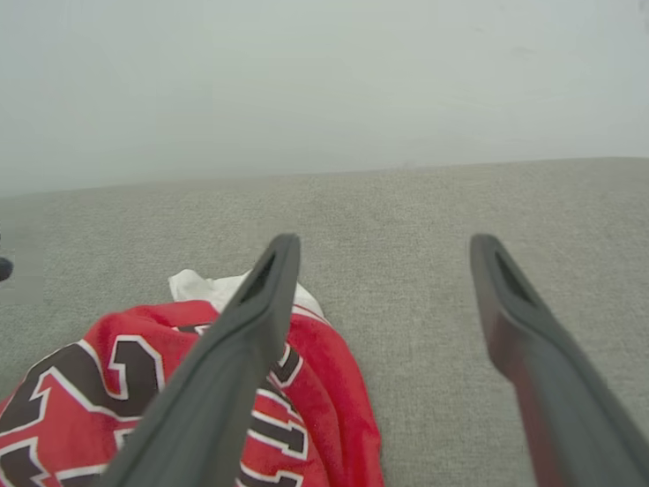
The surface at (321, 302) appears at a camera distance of 11.6in.
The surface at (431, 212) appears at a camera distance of 14.1in.
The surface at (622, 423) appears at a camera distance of 2.4in.
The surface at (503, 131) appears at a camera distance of 22.1in.
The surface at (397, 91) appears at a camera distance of 21.7in.
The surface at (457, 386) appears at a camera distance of 9.1in.
